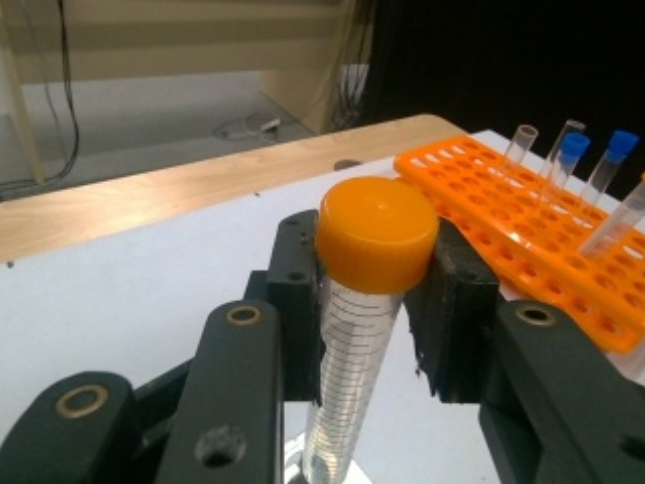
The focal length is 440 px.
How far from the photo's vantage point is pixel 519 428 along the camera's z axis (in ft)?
0.231

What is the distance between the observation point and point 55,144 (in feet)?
4.789

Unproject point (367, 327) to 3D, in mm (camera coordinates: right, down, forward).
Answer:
(10, 19, 95)

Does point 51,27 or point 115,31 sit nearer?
point 51,27

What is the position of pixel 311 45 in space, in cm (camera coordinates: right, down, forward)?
(-4.5, -78.8, 175.0)

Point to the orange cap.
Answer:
(377, 234)

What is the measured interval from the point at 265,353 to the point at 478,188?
0.367m

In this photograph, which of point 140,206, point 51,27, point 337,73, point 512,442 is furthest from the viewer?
point 337,73

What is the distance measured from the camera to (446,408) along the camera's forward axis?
271 millimetres

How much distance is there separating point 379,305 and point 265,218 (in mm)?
302

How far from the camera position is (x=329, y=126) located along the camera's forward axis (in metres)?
2.006

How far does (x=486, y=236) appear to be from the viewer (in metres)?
0.381

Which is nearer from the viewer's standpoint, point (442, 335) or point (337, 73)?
point (442, 335)

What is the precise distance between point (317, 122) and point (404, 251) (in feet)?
6.580

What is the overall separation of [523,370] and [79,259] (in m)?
0.319

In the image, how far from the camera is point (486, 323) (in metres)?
0.079

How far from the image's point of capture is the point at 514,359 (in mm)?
67

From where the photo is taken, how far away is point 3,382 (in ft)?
0.763

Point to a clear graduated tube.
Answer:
(349, 380)
